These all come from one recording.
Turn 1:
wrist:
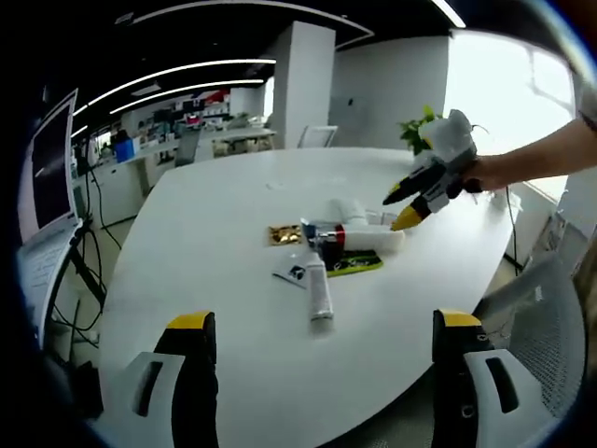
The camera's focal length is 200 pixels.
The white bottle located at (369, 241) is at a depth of 337 mm.
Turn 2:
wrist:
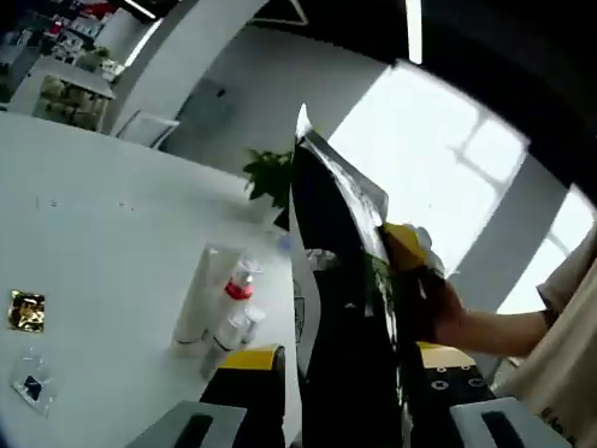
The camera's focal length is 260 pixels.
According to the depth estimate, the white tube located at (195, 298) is 273 mm from the camera.
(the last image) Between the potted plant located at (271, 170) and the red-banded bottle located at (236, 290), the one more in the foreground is the red-banded bottle.
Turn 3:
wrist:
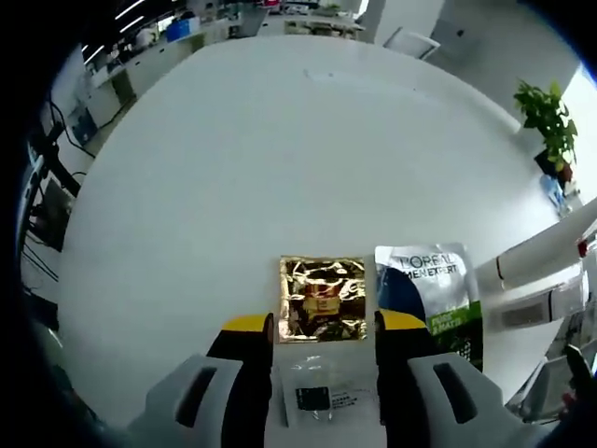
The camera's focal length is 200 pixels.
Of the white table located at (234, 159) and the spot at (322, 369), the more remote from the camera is the white table located at (234, 159).
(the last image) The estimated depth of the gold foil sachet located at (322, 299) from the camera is 132 mm.
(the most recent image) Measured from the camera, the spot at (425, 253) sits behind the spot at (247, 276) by 24 mm.
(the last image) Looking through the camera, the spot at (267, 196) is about 166 mm away.
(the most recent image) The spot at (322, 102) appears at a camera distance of 242 mm.
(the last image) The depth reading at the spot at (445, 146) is 243 mm.
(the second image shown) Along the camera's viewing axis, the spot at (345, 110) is 2380 mm out.
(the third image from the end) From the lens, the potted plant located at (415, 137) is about 898 mm away.
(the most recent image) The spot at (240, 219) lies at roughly 154 mm from the camera.
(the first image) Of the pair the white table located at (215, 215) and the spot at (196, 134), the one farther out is the spot at (196, 134).
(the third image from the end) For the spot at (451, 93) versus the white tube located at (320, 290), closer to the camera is the white tube located at (320, 290).
